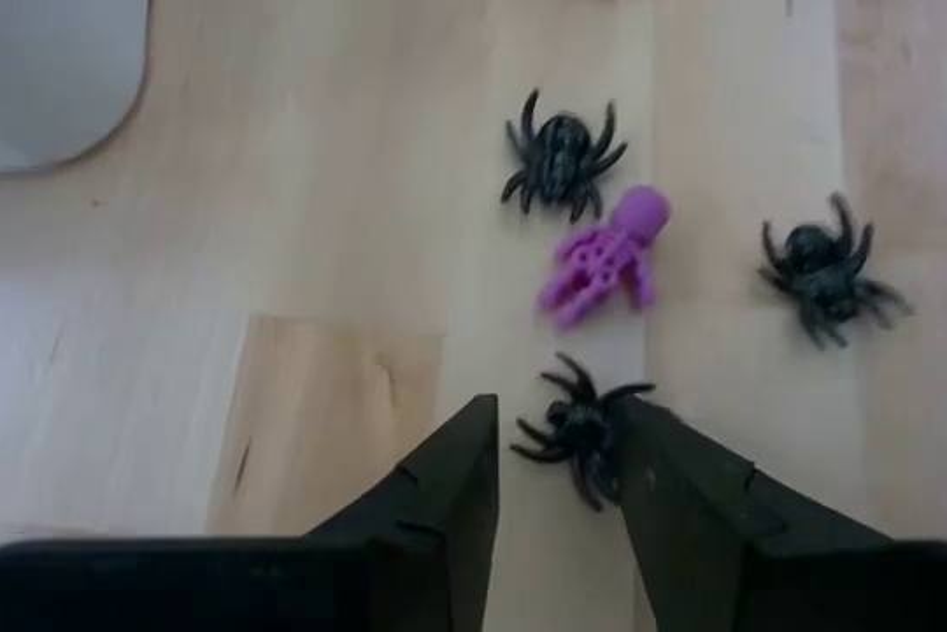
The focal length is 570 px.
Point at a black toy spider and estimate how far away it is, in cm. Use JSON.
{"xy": [565, 160], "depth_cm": 13.0}
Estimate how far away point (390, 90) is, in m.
0.138
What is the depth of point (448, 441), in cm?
8.3
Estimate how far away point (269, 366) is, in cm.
12.1
